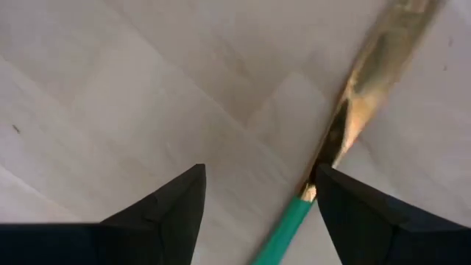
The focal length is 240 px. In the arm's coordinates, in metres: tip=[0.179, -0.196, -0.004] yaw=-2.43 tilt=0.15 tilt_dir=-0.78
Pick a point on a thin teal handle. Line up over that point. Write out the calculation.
Thin teal handle: pixel (270, 255)
Where the gripper would land: (258, 169)
Error right in the picture ~ 0.007 m
Error up in the picture ~ -0.048 m
Picture right, in the arm's axes = (cos(yaw), sin(yaw)) = (cos(-2.43), sin(-2.43)) = (-0.757, -0.653)
Picture up, in the arm's axes = (-sin(yaw), cos(yaw)) = (0.653, -0.757)
Move = error right * picture right + error up * picture up = 0.007 * (-0.757, -0.653) + (-0.048) * (0.653, -0.757) = (-0.037, 0.032) m
New position = tip + move = (0.179, -0.196) + (-0.037, 0.032) = (0.142, -0.164) m
Distance to move = sqrt((-0.037)**2 + 0.032**2) = 0.049 m
Lined up before the move (within 0.02 m)? 0.049 >= 0.02, so no
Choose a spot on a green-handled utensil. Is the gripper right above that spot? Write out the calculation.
Green-handled utensil: pixel (396, 34)
Where the gripper would land: (258, 169)
Error right in the picture ~ 0.056 m
Error up in the picture ~ 0.061 m
Picture right, in the arm's axes = (cos(yaw), sin(yaw)) = (cos(-2.43), sin(-2.43)) = (-0.757, -0.653)
Picture up, in the arm's axes = (-sin(yaw), cos(yaw)) = (0.653, -0.757)
Move = error right * picture right + error up * picture up = 0.056 * (-0.757, -0.653) + 0.061 * (0.653, -0.757) = (-0.003, -0.083) m
New position = tip + move = (0.179, -0.196) + (-0.003, -0.083) = (0.176, -0.279) m
Distance to move = sqrt((-0.003)**2 + (-0.083)**2) = 0.083 m
Lined up (within 0.02 m)? 0.083 >= 0.02, so no
